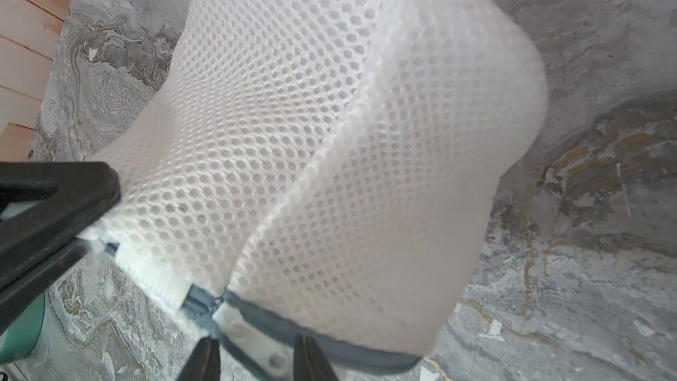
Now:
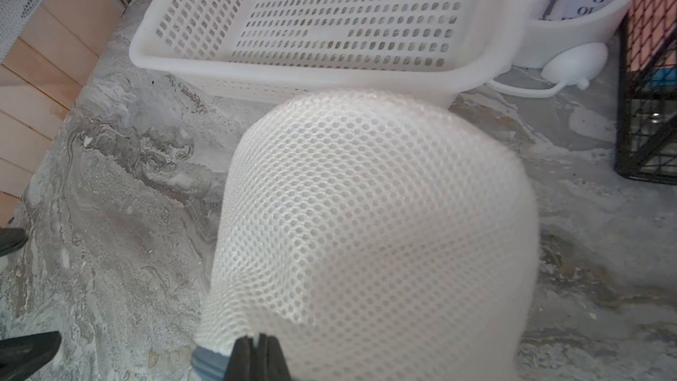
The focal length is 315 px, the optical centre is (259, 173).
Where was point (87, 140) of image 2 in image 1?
[92, 52]
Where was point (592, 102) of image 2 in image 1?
out of view
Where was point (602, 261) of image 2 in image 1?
out of view
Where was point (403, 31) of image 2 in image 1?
out of view
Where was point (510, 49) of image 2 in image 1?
out of view
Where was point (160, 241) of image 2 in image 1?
hidden
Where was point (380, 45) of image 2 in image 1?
out of view
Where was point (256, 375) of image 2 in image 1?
on the gripper
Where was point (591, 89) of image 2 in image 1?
out of view
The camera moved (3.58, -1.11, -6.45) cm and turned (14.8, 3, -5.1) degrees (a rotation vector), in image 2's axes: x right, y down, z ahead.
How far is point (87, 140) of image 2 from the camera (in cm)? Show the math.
Same point in image 1: (92, 52)
Lens distortion: small, but non-square pixels can throw off triangulation
Depth by eye ≈ 52.2 cm
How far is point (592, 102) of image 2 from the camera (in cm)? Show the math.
Same point in image 1: out of view, so can't triangulate
Depth by eye ≈ 23.6 cm
